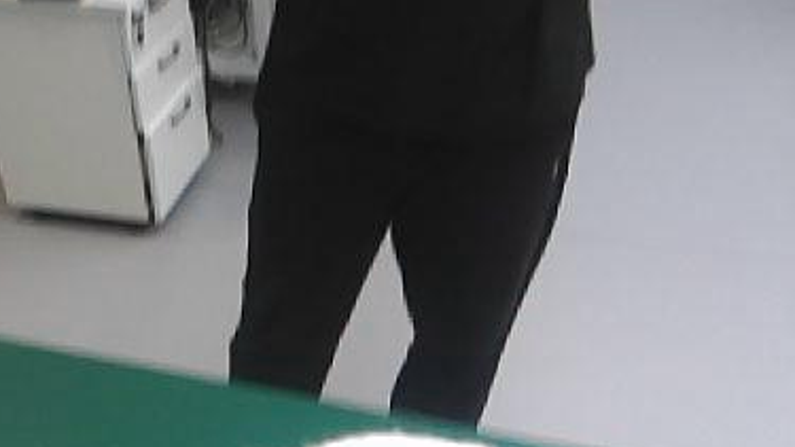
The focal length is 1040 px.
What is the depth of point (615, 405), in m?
2.055
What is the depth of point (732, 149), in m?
2.913
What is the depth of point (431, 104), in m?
1.109
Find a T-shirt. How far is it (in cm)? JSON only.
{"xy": [429, 20], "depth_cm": 104.8}
